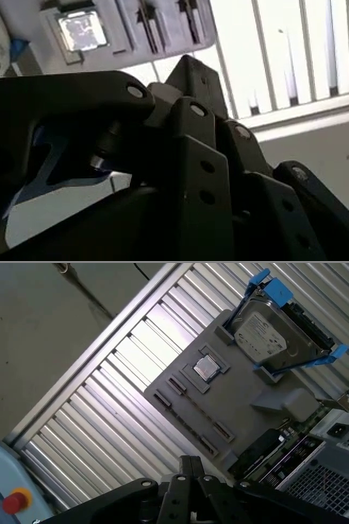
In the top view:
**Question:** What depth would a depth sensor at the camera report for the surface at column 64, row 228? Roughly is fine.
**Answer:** 3 inches

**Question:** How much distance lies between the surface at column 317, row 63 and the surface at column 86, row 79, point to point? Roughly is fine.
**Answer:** 13 inches

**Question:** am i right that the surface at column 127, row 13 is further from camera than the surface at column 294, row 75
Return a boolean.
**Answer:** false

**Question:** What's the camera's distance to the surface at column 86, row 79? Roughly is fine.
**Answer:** 4 inches

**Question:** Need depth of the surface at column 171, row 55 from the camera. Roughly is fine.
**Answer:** 15 inches

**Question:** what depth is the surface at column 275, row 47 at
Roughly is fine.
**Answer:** 15 inches

